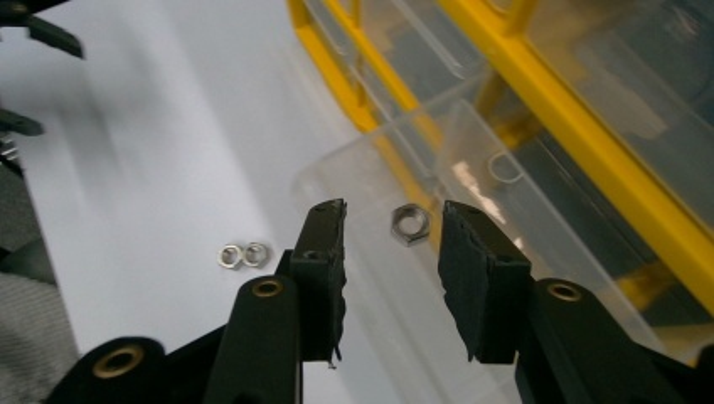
- deeper object, point 495,81 vs point 497,298: point 495,81
- real distance point 495,81 to point 120,76: 16.8 in
- shallower of point 120,76 and point 374,374: point 374,374
- point 127,186 distance from viewpoint: 14.3 in
- distance from point 170,58 to point 127,186: 6.3 in
